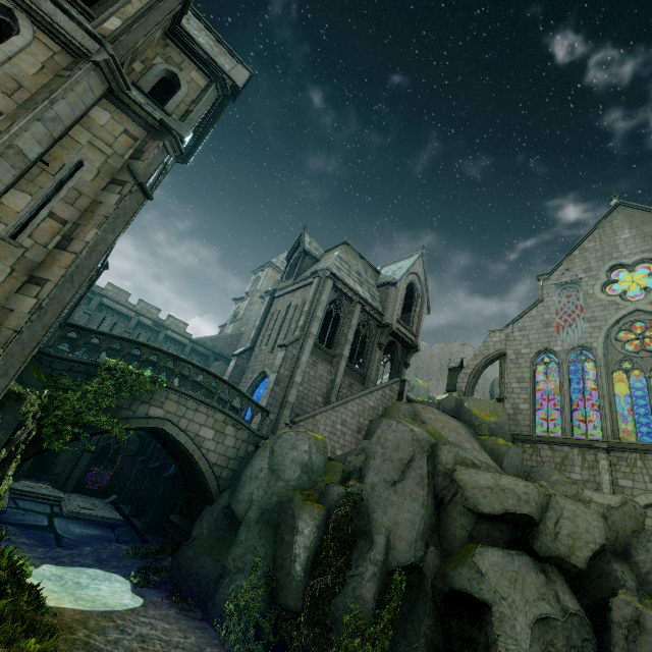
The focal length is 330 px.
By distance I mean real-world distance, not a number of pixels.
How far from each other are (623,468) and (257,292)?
4108cm

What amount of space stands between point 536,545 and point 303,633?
301 inches

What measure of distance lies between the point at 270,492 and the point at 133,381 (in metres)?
6.58

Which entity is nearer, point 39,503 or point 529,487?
point 529,487

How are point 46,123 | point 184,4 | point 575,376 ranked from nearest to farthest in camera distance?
point 46,123, point 184,4, point 575,376

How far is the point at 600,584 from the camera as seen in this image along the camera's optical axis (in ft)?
32.5

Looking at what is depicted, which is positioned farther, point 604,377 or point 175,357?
point 604,377

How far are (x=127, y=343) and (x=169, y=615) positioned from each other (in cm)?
926

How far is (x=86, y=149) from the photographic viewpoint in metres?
9.37

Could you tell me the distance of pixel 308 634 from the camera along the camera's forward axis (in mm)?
10102

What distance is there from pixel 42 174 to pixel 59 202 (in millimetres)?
760

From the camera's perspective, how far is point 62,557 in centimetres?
1295

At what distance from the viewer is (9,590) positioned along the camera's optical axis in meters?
7.49

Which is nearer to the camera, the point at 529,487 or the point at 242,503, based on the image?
the point at 529,487

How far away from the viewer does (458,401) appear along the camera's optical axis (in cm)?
2412

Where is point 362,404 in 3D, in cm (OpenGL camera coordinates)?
(230, -503, -2077)

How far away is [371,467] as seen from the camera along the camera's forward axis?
42.5ft

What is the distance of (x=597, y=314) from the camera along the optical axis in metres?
24.2

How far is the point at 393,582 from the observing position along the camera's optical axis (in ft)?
33.9

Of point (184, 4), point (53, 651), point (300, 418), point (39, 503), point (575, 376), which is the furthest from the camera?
point (575, 376)

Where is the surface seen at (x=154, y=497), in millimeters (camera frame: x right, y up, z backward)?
(-10786, -10786, -20484)

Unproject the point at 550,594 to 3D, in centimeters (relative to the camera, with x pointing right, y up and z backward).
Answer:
(641, -766, -930)

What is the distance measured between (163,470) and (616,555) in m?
22.7
